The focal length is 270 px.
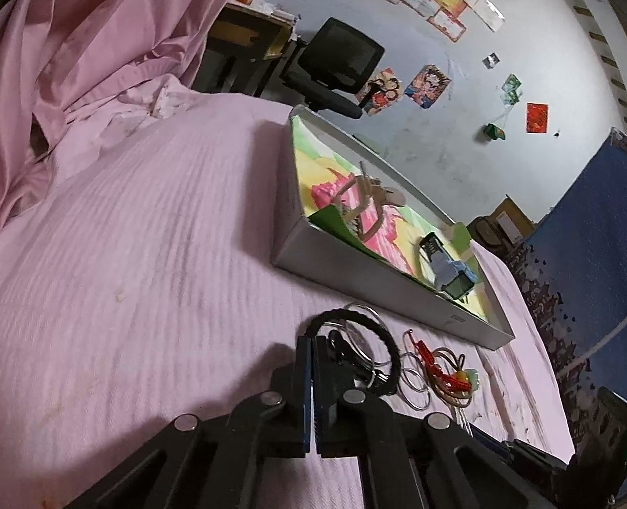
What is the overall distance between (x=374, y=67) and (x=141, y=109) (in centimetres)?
160.0

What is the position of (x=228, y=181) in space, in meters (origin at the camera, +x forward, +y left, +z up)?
(0.177, 0.058, 0.051)

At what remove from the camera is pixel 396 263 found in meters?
0.248

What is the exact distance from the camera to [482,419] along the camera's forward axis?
174 mm

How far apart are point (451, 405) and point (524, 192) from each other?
10.467 ft

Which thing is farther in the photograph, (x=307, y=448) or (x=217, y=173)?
(x=217, y=173)

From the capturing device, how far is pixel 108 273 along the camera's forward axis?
8.9 cm

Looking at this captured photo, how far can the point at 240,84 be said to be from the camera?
750mm

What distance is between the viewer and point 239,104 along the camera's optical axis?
31.7 centimetres

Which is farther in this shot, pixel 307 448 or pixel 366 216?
pixel 366 216

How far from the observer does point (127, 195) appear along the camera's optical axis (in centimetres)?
12.2

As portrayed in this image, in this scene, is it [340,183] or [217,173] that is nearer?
[217,173]

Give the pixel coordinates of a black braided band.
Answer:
[360, 320]

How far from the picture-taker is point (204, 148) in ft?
0.626

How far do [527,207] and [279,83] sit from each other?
2886mm

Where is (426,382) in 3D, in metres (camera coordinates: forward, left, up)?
(0.154, -0.075, -0.083)

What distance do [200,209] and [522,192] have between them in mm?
3248

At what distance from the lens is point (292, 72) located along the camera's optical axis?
1.334m
